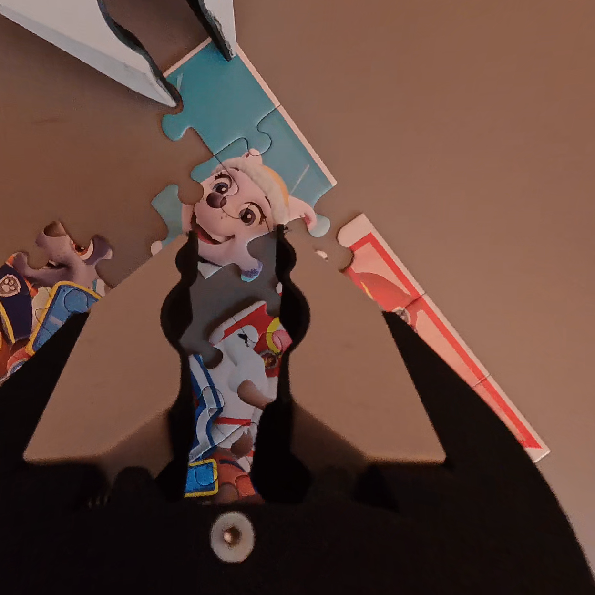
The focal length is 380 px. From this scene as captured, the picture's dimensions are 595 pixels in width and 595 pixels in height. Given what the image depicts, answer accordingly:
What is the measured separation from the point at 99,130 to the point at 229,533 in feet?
0.50

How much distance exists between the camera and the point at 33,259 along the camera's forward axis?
14.7cm

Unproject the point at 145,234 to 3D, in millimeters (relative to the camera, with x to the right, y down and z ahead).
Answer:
(-64, -27, 150)

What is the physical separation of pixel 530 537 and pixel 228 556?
0.138 ft

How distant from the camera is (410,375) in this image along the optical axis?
0.08 metres

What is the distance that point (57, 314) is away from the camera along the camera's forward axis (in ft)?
0.49

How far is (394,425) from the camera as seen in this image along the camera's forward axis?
0.240 ft

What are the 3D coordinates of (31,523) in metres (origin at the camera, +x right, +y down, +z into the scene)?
(-0.037, 0.032, 0.051)

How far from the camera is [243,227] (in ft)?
0.50

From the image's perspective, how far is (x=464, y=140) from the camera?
156 mm

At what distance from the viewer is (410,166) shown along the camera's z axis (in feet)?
0.51

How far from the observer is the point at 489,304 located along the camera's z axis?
164 mm

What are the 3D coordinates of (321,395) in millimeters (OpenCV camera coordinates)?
(4, 18, 76)

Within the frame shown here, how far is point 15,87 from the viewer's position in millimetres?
138
